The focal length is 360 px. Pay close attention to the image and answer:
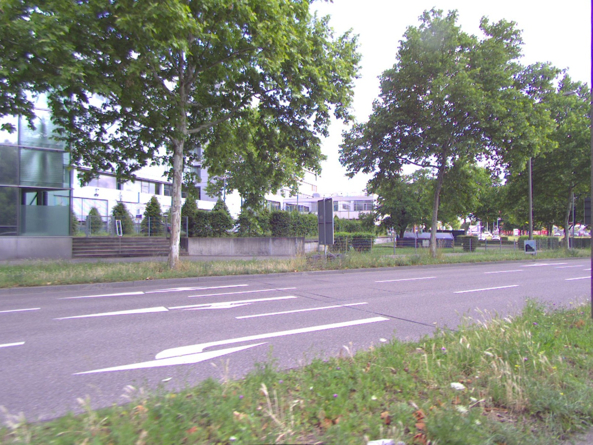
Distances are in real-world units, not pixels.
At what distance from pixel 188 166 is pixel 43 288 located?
30.7 feet

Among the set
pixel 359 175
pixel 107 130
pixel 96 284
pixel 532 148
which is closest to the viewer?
pixel 96 284

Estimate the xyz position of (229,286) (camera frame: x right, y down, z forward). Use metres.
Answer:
(-1.91, 1.73, 10.30)

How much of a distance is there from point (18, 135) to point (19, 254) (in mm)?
5805

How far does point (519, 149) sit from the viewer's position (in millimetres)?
19572

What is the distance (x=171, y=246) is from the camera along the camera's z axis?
73.4ft

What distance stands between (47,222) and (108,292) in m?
12.7

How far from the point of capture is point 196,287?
1022cm

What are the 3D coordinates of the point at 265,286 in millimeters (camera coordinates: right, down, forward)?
(-887, 1738, 10222)

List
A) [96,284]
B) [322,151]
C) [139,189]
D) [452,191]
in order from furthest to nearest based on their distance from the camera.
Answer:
[139,189], [452,191], [322,151], [96,284]

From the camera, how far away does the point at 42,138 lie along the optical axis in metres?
19.0

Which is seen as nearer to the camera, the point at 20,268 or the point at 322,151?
the point at 20,268

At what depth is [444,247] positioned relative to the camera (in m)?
22.0

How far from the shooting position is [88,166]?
2007 cm

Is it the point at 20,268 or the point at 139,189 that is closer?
the point at 20,268

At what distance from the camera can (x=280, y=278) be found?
1218 cm

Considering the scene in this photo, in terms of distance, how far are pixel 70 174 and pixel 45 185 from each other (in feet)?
4.48

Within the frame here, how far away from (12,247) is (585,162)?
38081mm

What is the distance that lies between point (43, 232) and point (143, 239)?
5.16m

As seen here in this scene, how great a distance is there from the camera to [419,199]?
40413 millimetres

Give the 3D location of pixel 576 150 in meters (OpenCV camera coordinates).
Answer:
(20.50, -5.05, 27.09)

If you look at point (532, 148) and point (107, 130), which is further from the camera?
point (532, 148)

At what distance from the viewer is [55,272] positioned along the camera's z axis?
33.9 ft
